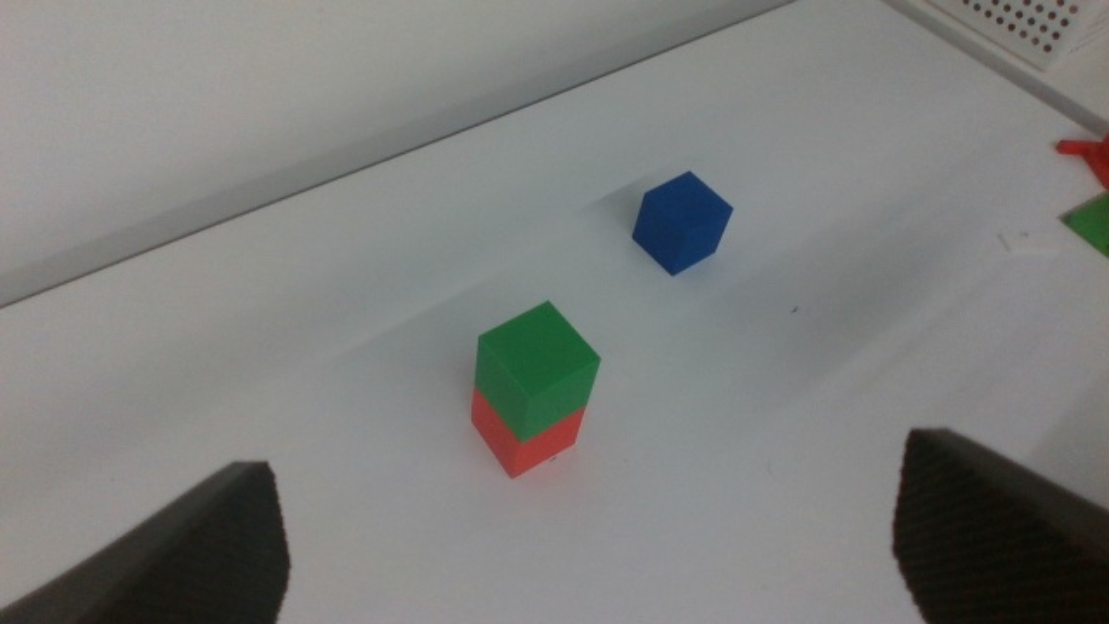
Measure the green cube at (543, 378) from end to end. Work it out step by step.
Physical span: about 6.7 cm
Edge pixels: (501, 324), (570, 413)
Apparent span = sqrt((570 - 501)^2 + (413 - 324)^2) = 113 px
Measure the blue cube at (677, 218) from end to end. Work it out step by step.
Physical span: about 7.0 cm
Edge pixels: (648, 191), (713, 251)
Apparent span = sqrt((713 - 648)^2 + (251 - 191)^2) = 88 px
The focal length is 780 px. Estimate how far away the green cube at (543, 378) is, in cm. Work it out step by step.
Depth = focal length * physical span / apparent span = 780 * 6.7 / 113 = 46.2 cm
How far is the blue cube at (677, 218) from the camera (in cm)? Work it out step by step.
Depth = focal length * physical span / apparent span = 780 * 7.0 / 88 = 62.0 cm
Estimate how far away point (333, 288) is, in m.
0.561
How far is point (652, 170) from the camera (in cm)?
67.7
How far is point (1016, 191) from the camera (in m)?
0.716
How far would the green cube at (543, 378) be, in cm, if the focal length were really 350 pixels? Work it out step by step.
Depth = focal length * physical span / apparent span = 350 * 6.7 / 113 = 20.8 cm
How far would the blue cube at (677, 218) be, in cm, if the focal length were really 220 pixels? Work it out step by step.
Depth = focal length * physical span / apparent span = 220 * 7.0 / 88 = 17.5 cm
